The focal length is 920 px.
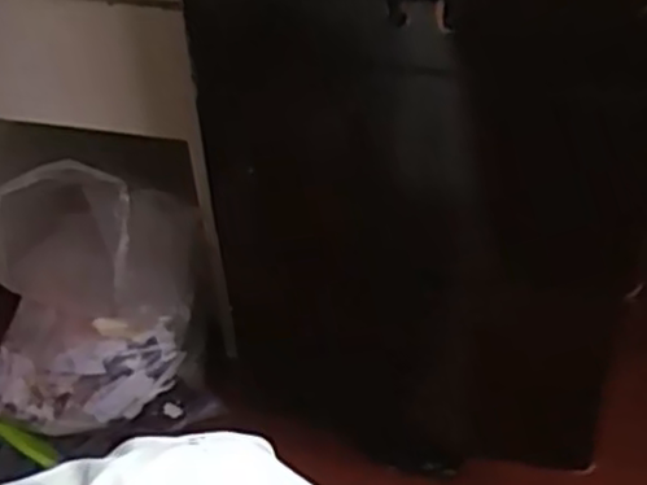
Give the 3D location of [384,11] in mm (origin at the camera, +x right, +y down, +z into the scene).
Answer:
(41, -156, 619)

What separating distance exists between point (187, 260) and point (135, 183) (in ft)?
0.374

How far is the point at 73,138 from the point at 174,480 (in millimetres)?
627

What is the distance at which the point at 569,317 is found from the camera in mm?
880

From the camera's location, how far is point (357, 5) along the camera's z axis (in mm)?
617

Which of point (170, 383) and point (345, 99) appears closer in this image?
point (345, 99)

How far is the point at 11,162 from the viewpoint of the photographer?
108.8 cm

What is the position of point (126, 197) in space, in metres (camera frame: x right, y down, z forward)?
(-0.210, -0.048, 0.969)

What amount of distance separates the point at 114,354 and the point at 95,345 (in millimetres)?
24

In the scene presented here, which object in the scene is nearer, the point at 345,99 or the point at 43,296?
the point at 345,99

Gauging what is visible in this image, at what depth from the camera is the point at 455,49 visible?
24.47 inches

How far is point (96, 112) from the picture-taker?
100.0cm

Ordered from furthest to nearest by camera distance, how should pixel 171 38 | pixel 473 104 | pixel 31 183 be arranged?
pixel 31 183
pixel 171 38
pixel 473 104

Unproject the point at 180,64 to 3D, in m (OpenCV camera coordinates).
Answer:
(-0.147, -0.183, 0.936)

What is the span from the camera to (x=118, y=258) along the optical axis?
3.202 ft

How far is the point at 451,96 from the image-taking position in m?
0.666

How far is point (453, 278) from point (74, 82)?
1.491 feet

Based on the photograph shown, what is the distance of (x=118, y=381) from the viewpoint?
102.1cm

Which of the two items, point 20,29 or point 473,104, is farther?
point 20,29

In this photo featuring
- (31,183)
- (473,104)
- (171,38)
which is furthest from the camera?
(31,183)

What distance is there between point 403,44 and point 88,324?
1.781ft

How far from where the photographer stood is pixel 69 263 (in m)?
0.990

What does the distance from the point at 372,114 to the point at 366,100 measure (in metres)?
0.020
